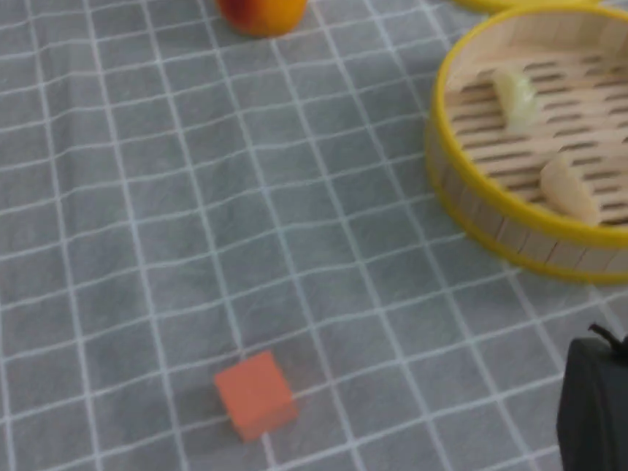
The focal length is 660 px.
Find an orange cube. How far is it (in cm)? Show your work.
Location: (253, 389)
Endpoints: (239, 362), (272, 428)
Size in the image = sqrt((272 - 239)^2 + (428 - 362)^2) = 74 px
Physical size: about 4.3 cm
Depth = focal length * physical size / size in the image = 660 * 4.3 / 74 = 38.4 cm
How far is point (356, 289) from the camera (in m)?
0.449
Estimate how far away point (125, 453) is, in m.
0.387
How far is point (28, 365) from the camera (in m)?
0.416
